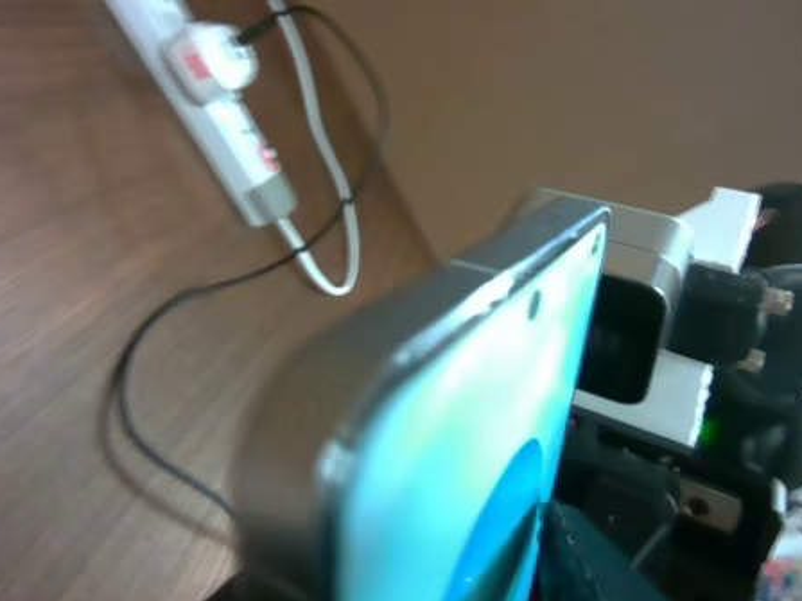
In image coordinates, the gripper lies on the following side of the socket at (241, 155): right.
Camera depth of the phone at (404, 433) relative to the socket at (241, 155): closer.
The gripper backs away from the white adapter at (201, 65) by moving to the right.
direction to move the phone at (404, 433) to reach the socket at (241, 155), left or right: left
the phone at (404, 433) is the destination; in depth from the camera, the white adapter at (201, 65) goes closer
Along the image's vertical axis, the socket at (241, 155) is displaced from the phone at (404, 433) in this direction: up.
